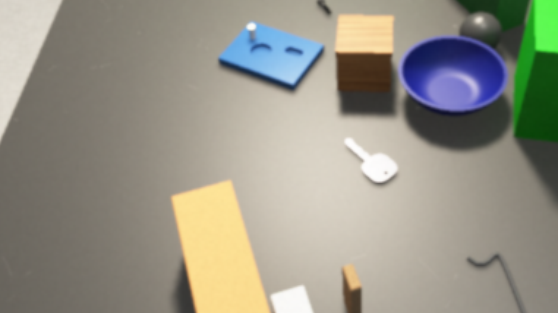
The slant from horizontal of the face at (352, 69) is 90°.
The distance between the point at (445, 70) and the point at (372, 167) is 5.3 inches.
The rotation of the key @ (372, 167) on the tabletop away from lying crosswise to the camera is 53°.
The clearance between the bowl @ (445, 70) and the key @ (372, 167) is 2.2 inches.
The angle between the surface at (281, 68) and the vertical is 90°.
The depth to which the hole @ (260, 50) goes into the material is 0.2 inches.
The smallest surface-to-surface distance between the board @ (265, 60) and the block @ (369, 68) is 0.7 inches.
